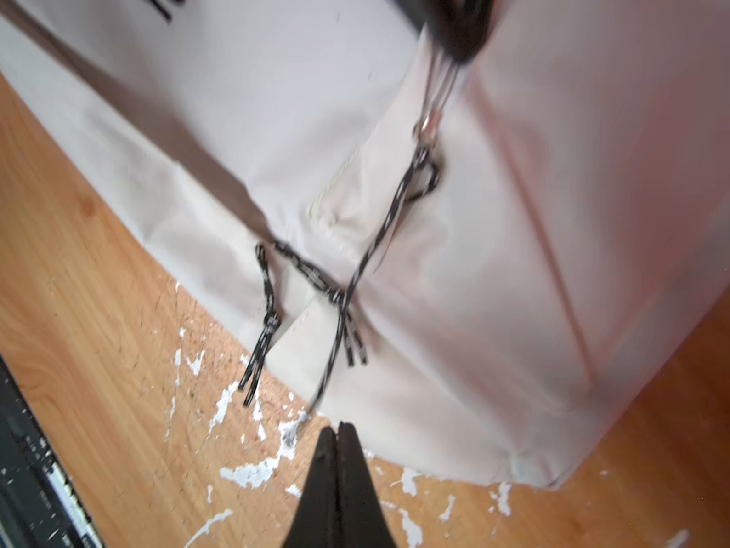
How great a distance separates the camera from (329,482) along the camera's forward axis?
71mm

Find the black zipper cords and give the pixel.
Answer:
(339, 299)

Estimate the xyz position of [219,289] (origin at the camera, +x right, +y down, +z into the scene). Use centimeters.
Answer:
(-7.9, 0.8, 16.1)

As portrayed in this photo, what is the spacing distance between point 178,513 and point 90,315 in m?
0.143

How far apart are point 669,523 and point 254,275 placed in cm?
26.6

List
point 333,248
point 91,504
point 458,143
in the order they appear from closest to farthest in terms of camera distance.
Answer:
point 458,143, point 333,248, point 91,504

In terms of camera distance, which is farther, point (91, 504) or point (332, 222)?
point (91, 504)

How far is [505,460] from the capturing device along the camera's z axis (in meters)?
0.168

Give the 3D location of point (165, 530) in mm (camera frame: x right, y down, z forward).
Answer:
(-135, 162, 202)

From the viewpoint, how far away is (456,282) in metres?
0.149

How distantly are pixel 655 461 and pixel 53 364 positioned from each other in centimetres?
39.4

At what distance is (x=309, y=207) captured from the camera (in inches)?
5.83

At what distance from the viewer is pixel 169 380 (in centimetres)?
20.4

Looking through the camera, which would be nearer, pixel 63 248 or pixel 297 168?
pixel 297 168

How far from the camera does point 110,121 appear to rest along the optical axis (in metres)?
0.141

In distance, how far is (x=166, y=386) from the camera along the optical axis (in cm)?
20.4

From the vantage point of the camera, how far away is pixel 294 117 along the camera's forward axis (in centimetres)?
14.7

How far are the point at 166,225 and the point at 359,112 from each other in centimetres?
11.4
